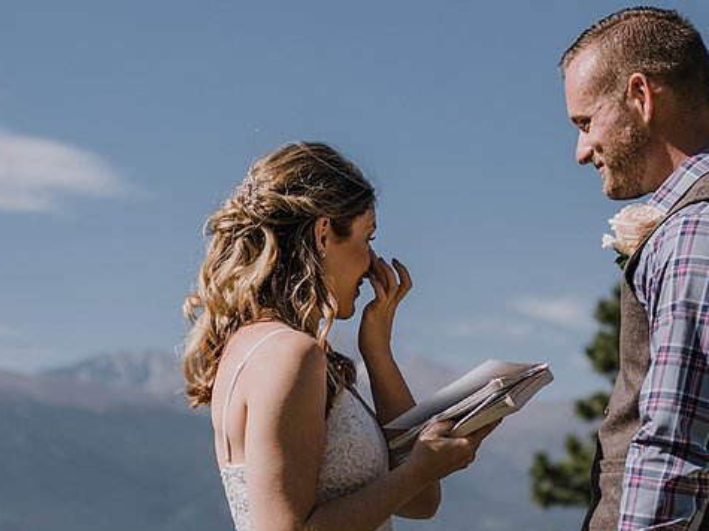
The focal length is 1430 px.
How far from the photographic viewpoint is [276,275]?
373 cm

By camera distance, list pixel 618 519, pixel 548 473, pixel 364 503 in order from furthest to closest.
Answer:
pixel 548 473, pixel 364 503, pixel 618 519

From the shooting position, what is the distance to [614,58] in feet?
10.5

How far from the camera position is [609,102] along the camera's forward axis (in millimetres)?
3214

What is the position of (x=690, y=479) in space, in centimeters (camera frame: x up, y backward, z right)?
(-42, -276, 66)

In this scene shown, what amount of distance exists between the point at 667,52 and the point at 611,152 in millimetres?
253

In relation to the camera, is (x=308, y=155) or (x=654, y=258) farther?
(x=308, y=155)

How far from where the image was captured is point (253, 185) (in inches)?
148

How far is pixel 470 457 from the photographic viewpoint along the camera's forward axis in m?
3.61

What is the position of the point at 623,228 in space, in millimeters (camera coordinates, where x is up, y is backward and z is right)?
(83, -3180, 603)

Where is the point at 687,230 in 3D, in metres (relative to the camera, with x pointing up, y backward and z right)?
(0.07, -2.92, 0.69)

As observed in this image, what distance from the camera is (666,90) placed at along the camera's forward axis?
3172mm

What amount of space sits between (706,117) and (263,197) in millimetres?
1159

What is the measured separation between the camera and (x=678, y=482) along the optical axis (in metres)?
2.75

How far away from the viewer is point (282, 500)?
339 centimetres

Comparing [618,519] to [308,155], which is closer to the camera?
[618,519]

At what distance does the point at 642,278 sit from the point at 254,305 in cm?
110

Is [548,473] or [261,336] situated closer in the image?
[261,336]

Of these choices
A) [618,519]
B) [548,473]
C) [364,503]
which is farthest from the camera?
[548,473]

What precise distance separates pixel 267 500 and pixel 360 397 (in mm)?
477

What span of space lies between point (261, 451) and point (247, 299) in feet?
1.52

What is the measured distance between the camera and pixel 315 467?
343 centimetres

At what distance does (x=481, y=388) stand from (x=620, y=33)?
927mm
